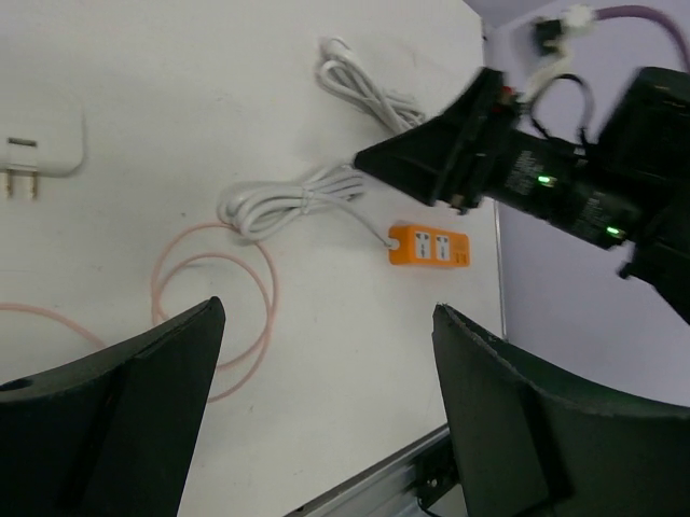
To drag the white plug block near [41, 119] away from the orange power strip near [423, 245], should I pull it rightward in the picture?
No
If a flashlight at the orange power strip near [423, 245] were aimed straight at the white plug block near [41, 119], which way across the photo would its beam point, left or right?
Left
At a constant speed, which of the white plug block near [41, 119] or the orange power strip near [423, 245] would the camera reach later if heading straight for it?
The orange power strip
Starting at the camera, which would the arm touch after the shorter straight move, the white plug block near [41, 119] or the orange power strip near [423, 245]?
The white plug block
